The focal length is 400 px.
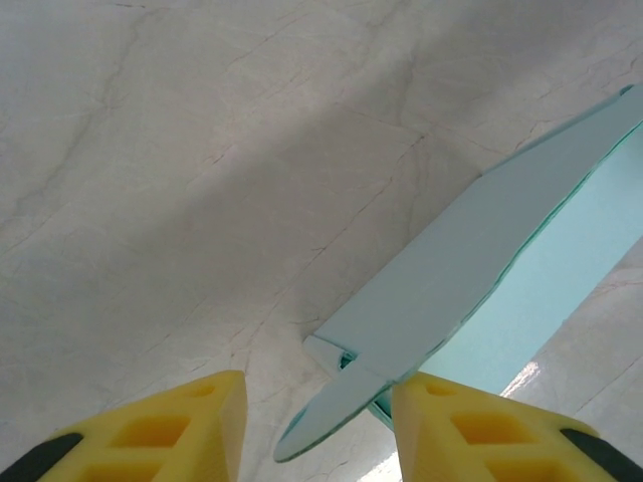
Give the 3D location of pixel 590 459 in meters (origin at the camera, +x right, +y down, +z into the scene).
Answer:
(0.039, 0.031, 0.056)

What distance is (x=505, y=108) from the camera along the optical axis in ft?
0.851

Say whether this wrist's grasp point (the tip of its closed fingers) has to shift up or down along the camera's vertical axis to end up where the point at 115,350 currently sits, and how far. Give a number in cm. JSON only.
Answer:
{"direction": "down", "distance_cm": 2.1}

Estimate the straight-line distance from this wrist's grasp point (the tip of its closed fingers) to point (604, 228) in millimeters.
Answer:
113

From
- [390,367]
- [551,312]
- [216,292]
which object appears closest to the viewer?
[390,367]

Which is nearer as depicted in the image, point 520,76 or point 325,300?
point 325,300

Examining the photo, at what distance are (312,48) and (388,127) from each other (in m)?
0.070

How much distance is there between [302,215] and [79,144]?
0.132 metres

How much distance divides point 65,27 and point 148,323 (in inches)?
7.20

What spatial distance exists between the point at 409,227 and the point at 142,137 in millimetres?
164

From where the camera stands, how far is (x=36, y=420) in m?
0.192

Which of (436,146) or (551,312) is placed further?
(436,146)

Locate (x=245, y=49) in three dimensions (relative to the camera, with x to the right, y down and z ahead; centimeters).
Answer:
(-4.4, -12.0, 24.4)

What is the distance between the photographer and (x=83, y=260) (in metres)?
0.209

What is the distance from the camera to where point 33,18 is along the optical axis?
0.757 feet

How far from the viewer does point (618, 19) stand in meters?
0.286

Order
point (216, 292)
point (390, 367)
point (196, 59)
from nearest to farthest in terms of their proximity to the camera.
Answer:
point (390, 367) < point (216, 292) < point (196, 59)

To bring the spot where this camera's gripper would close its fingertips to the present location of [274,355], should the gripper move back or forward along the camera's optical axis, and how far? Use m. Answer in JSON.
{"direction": "forward", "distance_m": 0.119}

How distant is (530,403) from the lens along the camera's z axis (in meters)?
0.225

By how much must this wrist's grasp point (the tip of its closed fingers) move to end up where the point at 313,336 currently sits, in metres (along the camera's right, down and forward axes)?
(-0.002, 0.014, 0.112)

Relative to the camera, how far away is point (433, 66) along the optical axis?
0.259 meters

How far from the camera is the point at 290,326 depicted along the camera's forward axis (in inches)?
8.50

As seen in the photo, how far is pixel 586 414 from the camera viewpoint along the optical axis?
8.95 inches

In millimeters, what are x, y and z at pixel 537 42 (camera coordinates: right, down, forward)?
(155, -140, 273)

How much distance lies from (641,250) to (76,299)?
1.111 feet

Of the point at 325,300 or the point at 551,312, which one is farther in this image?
the point at 325,300

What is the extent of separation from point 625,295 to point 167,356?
0.905ft
